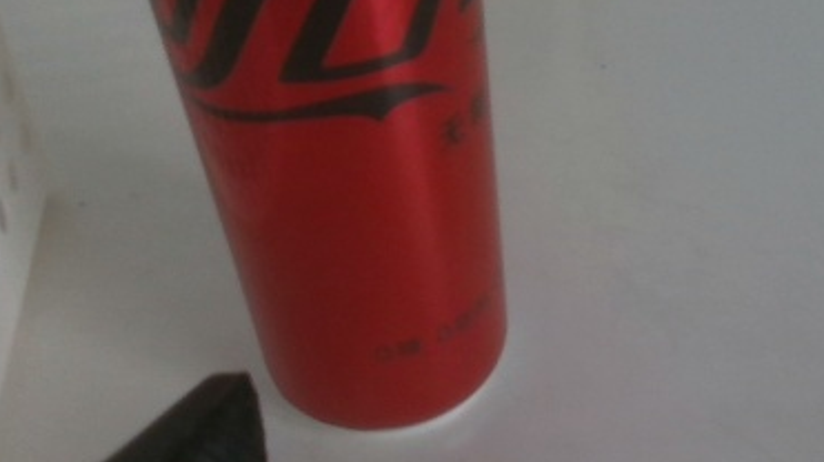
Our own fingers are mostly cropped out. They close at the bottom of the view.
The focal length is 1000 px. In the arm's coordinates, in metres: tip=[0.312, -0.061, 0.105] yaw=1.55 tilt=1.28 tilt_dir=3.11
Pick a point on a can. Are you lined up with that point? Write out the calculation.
Can: pixel (338, 89)
Where the gripper would land if lowered vertically: below the image
Offset right in the image ≈ -0.033 m
Offset up in the image ≈ 0.062 m
Image right, in the arm's axes = (cos(yaw), sin(yaw)) = (cos(1.55), sin(1.55)) = (0.021, 1.000)
Image up, in the arm's axes = (-sin(yaw), cos(yaw)) = (-1.000, 0.021)
Move = offset right × image right + offset up × image up = -0.033 × (0.021, 1.000) + 0.062 × (-1.000, 0.021) = (-0.063, -0.032) m
Target = tip + move = (0.312, -0.061) + (-0.063, -0.032) = (0.249, -0.093) m
Length of the move = √((-0.063)² + (-0.032)²) = 0.071 m
Lined up (within 0.02 m)? 0.071 ≥ 0.02, so no
